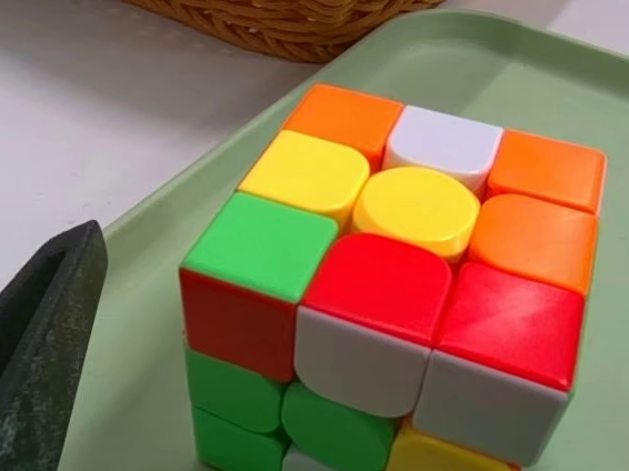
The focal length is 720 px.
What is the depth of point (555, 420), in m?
0.094
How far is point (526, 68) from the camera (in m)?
0.258
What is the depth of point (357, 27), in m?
0.251
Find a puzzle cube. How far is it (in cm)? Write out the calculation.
Position in the image: (387, 268)
Endpoints: (207, 227), (575, 382)
Size in pixels = sqrt((575 - 207)^2 + (382 - 227)^2) = 399 px
Physical size: about 5.6 cm
Depth = focal length * physical size / size in pixels = 720 * 5.6 / 399 = 10.1 cm
